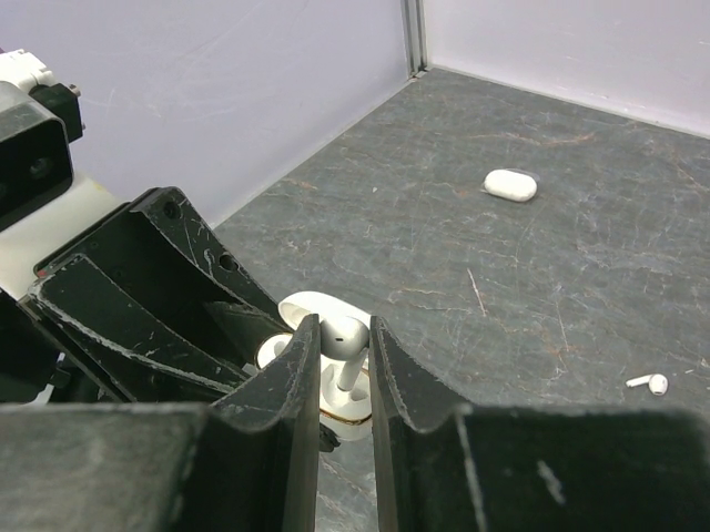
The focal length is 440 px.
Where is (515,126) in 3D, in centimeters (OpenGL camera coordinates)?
(25.4, 21.9, -67.6)

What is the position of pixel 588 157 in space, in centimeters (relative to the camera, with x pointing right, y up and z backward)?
(32.9, 15.2, -60.0)

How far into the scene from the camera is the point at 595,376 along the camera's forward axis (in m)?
0.41

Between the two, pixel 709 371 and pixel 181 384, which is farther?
pixel 709 371

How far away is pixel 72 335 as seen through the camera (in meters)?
0.16

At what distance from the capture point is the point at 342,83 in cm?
80.0

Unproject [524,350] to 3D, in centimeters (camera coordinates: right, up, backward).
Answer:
(17.5, -8.6, -44.2)

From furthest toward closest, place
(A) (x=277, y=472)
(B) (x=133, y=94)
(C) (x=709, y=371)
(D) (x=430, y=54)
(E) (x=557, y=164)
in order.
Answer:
(D) (x=430, y=54), (E) (x=557, y=164), (B) (x=133, y=94), (C) (x=709, y=371), (A) (x=277, y=472)

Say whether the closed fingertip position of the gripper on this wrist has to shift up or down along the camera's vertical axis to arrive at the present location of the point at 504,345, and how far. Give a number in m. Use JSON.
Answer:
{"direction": "down", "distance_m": 0.061}

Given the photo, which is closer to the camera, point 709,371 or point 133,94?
point 709,371

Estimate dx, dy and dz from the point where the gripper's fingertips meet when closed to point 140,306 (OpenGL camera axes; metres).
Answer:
(-0.081, 0.005, -0.018)

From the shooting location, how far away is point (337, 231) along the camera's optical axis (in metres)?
0.61

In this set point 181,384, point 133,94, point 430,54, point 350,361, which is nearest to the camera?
point 350,361

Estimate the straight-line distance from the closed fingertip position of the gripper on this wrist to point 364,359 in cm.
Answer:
1.9

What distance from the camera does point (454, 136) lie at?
2.264 feet

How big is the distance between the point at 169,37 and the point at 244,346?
0.53 meters

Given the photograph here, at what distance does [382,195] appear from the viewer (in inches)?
25.00

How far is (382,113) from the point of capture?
77.4 cm

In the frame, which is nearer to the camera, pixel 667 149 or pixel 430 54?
pixel 667 149

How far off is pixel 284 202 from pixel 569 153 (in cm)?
42.2

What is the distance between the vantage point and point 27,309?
161 mm

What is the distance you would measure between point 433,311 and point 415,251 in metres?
0.10

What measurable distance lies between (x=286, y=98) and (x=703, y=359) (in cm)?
66.5

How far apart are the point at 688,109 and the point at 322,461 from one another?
673mm

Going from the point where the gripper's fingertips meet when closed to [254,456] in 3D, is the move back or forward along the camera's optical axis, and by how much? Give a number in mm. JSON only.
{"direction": "back", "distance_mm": 104}

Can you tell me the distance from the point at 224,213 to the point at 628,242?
0.56 metres

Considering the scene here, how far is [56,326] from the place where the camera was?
0.17 m
